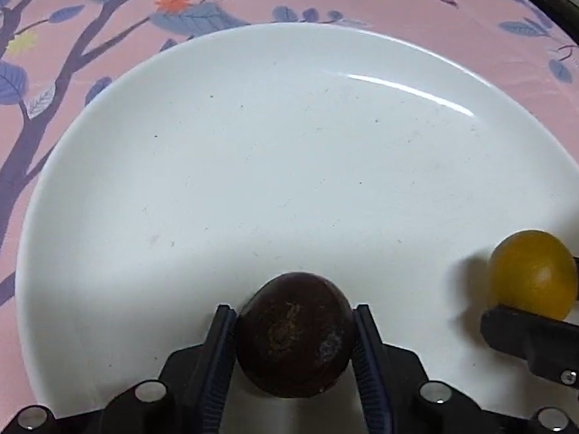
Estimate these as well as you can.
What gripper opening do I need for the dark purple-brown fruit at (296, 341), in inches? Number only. 1.5
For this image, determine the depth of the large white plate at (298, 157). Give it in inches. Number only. 7.0
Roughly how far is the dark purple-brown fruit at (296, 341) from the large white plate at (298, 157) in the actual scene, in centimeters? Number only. 9.6
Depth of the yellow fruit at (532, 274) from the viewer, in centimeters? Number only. 11.8
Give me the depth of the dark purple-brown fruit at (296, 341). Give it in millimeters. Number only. 105
